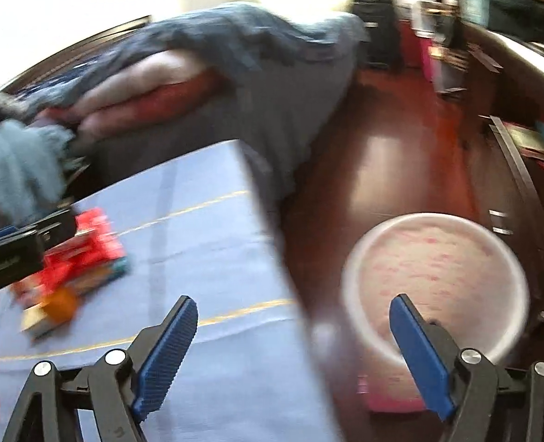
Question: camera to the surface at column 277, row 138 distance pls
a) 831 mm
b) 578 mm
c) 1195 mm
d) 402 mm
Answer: a

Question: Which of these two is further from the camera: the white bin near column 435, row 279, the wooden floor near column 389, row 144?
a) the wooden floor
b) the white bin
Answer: a

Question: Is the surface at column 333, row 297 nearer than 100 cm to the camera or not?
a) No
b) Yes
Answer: b

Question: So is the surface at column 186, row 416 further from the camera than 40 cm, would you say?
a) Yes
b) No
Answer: b

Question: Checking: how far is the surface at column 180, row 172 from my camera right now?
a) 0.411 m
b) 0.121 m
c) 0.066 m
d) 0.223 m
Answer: a

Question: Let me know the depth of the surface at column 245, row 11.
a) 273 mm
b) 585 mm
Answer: b

